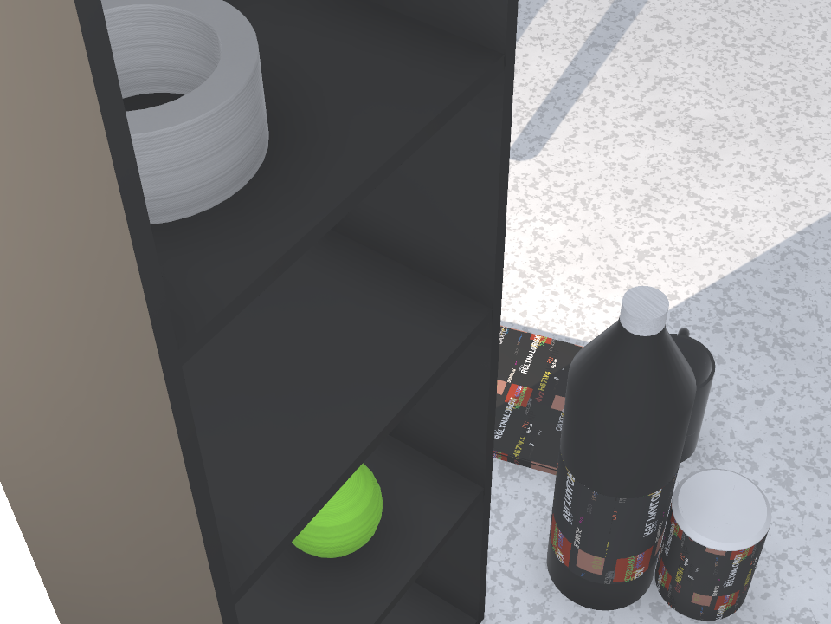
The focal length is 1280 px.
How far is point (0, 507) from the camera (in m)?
1.096
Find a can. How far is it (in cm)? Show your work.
Pixel: (711, 543)
Opposite edges: (665, 529), (758, 560)
Apparent size = √((758 − 665)² + (560 − 529)²) = 98 px
Physical size ≈ 7.1 cm
Depth = focal length × physical size / apparent size = 1280 × 7.1 / 98 = 92.7 cm
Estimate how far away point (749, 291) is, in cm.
126.2
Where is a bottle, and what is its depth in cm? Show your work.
Pixel: (619, 456)
Opposite edges: (560, 434), (680, 461)
Apparent size = √((680 − 560)² + (461 − 434)²) = 123 px
Physical size ≈ 8.5 cm
Depth = focal length × physical size / apparent size = 1280 × 8.5 / 123 = 88.5 cm
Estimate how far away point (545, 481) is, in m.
1.109
